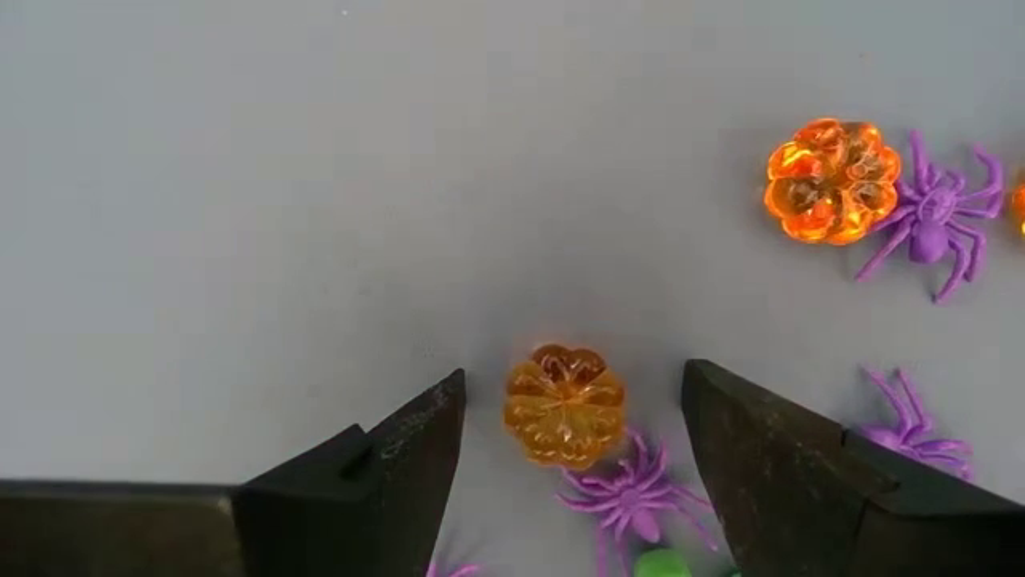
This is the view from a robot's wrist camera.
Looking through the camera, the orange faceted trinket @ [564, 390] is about ten centimetres away.
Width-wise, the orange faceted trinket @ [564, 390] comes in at two centimetres.
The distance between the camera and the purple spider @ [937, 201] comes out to ten centimetres.
